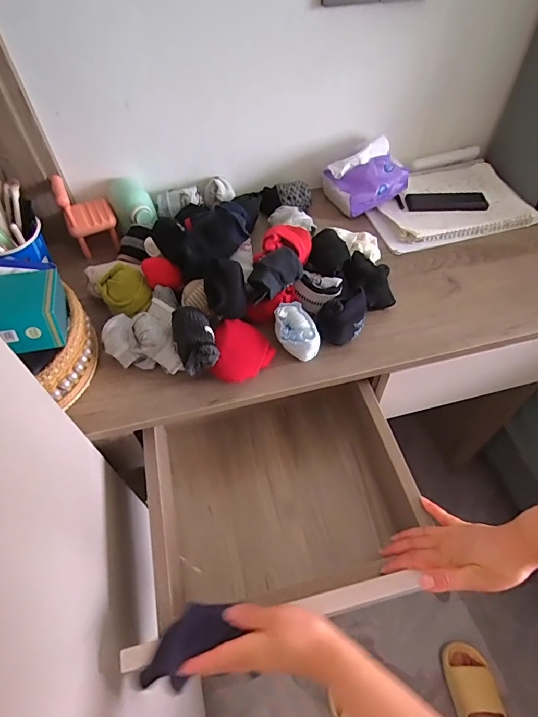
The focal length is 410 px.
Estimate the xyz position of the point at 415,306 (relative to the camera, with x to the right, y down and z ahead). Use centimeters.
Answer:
(21.7, -7.8, 61.1)

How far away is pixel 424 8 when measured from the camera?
55.8 cm

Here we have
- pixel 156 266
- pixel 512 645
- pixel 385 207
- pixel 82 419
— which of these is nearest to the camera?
pixel 82 419

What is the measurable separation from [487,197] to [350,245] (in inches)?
11.56

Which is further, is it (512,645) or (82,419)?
(512,645)

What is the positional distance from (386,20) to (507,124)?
60.9 centimetres

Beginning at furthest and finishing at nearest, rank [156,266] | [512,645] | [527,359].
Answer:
[512,645], [527,359], [156,266]

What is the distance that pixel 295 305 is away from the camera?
1.772 feet

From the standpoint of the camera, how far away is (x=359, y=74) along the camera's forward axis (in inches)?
30.03

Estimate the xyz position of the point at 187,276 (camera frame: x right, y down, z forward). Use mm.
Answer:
(-116, -116, 587)

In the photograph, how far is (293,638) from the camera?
14.55 inches

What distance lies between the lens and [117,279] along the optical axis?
1.852 feet

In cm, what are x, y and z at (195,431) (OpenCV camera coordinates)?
(-11.5, 11.5, 64.6)

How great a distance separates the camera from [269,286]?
51.8cm

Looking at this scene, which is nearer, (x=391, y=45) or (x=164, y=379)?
(x=164, y=379)

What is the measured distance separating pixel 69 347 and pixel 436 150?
41.01 inches

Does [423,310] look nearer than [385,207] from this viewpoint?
Yes

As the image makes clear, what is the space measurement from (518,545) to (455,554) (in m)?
0.062

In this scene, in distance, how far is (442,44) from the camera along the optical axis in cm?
68.8

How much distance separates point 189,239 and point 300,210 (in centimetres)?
21.9

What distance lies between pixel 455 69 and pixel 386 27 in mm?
238

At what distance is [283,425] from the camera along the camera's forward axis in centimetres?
65.2

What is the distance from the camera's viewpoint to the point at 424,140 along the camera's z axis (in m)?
1.036
